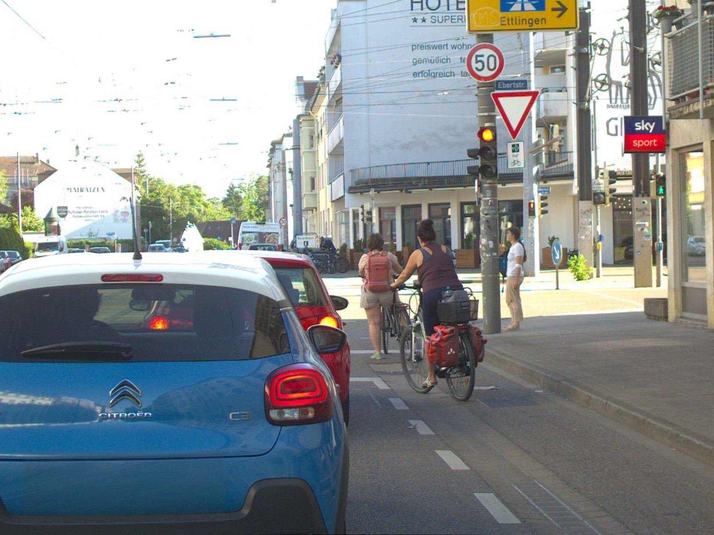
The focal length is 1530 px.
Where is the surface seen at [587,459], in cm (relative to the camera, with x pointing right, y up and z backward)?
(162, -134, -1074)

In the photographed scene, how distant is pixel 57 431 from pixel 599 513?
13.7ft

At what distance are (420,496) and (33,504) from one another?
4.20 meters

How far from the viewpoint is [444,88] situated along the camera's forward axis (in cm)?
7404

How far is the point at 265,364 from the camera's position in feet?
18.8

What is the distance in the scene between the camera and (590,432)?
12198 mm

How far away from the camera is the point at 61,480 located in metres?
5.52

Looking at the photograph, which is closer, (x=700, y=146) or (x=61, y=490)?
(x=61, y=490)

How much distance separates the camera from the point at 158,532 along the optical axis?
18.1 feet

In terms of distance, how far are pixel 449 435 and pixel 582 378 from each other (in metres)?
3.21

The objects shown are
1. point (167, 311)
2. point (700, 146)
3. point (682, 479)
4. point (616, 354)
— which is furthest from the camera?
point (700, 146)

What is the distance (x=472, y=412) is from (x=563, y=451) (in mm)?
3052

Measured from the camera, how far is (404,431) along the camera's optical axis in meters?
12.6

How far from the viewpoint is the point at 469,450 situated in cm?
1144

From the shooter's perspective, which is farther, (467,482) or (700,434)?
(700,434)

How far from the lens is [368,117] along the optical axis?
74.1 meters

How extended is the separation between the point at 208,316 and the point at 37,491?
2.94 ft

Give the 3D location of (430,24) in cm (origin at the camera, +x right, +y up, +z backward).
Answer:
(357, 1168, -7392)

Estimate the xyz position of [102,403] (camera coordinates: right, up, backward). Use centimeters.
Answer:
(-93, -49, -559)

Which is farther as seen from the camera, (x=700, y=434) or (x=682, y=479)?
(x=700, y=434)

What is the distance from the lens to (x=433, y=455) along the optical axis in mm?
11292

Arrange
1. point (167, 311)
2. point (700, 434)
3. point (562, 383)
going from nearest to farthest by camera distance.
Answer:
1. point (167, 311)
2. point (700, 434)
3. point (562, 383)

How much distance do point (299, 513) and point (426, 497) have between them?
3.74m
